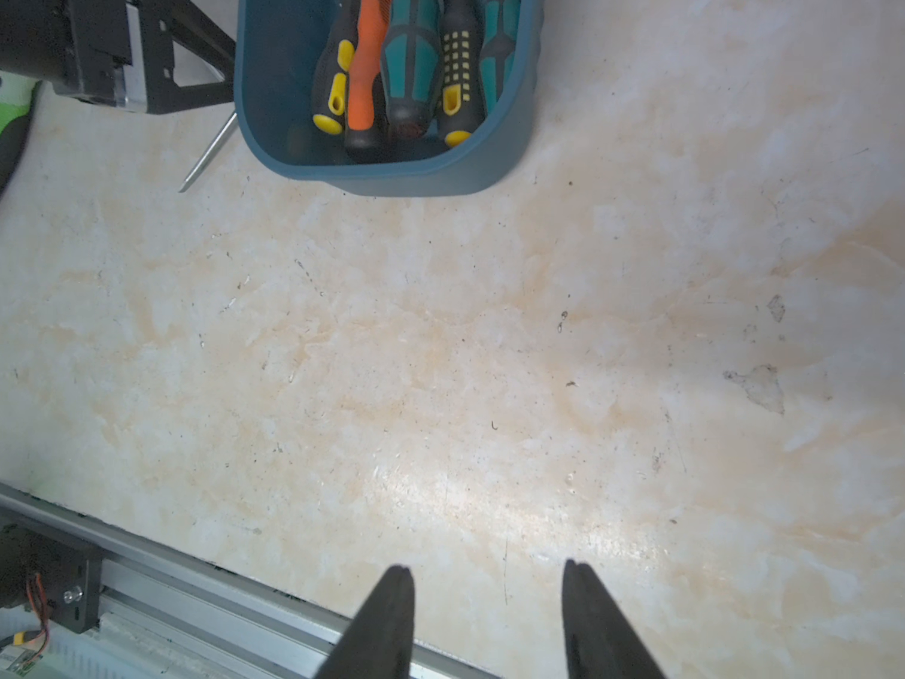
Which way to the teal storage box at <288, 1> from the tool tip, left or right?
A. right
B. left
B
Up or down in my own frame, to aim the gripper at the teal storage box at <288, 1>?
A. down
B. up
B
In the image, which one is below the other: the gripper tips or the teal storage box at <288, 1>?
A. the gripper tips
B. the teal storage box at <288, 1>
A
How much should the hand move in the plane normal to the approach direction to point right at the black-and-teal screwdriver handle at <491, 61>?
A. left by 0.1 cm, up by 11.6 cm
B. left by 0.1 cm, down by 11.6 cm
A
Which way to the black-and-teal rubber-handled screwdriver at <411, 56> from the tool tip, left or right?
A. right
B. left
B
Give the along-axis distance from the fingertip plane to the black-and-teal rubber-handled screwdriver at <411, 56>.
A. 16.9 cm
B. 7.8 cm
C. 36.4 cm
A
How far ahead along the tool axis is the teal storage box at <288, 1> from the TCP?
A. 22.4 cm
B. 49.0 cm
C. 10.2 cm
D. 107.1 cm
A
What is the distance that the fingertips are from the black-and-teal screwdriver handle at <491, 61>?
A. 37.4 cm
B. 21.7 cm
B
